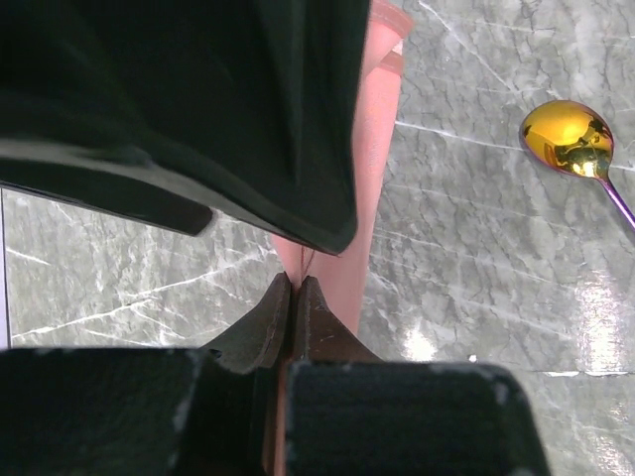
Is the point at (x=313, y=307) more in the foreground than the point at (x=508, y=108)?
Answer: yes
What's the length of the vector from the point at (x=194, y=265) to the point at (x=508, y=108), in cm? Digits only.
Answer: 26.2
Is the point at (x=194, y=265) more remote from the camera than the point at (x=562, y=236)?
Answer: yes
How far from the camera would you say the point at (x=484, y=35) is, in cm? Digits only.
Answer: 25.3
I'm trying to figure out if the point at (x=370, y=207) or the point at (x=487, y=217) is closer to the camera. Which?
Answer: point at (x=370, y=207)
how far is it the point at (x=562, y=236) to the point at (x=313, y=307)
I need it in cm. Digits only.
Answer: 20.2
